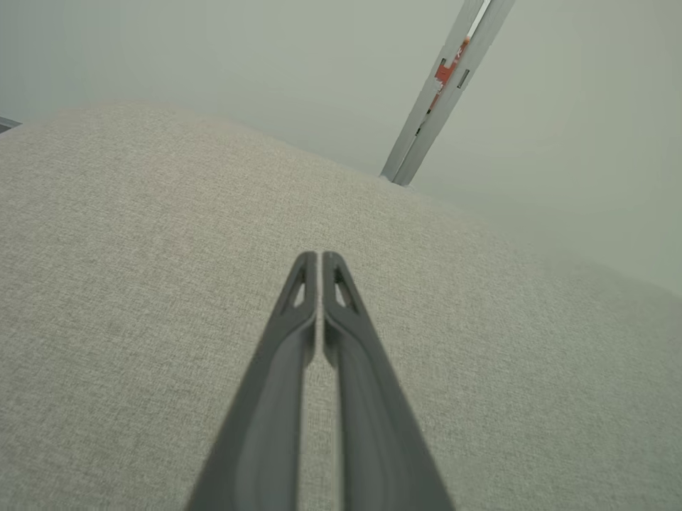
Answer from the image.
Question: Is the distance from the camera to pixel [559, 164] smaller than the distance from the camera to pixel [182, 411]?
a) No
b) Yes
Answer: a)

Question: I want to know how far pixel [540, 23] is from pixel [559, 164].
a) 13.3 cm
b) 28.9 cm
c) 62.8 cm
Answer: b)

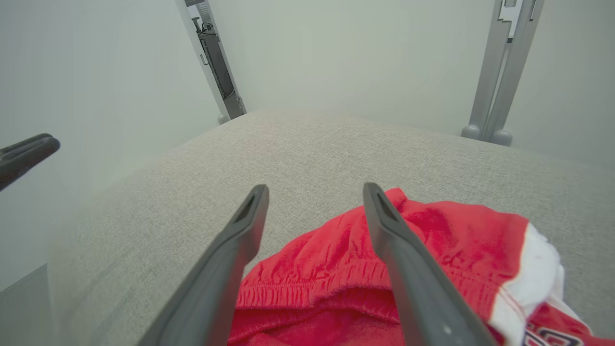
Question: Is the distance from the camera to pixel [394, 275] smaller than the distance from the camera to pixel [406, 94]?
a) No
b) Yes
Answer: b)

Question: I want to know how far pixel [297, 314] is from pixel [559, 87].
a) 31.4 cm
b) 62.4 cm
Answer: b)

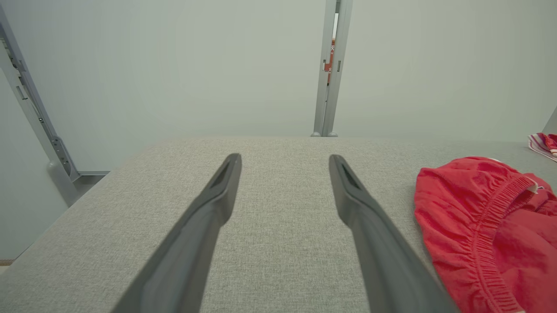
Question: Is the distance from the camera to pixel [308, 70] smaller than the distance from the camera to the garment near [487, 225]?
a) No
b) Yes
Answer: a)

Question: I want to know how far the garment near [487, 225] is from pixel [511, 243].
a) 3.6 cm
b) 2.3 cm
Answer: a)

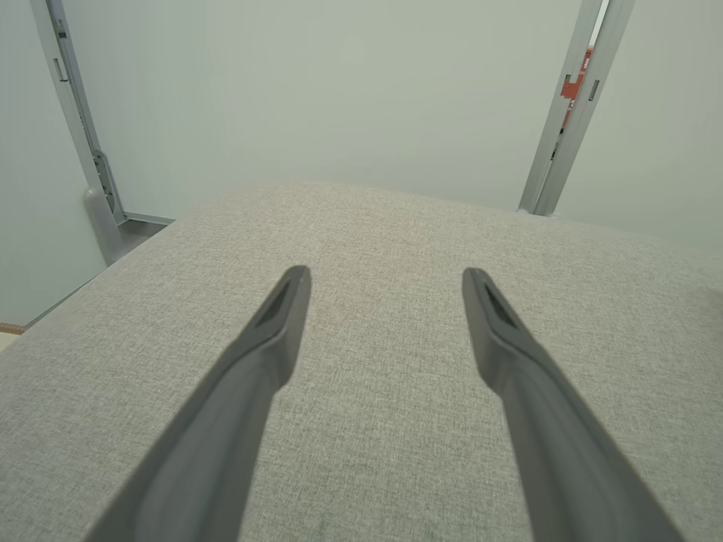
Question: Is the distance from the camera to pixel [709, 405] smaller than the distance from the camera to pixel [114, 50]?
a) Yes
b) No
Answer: a)

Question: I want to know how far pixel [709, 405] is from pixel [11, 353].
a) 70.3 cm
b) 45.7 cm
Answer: b)

